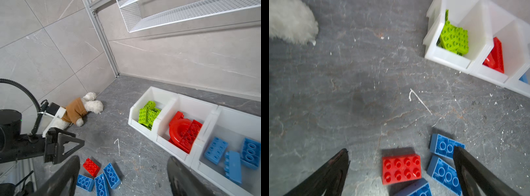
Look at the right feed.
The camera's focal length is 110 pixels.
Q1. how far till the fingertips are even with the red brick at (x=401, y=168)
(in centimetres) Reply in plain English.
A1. The gripper's remaining advance to be level with the red brick at (x=401, y=168) is 4.4 centimetres.

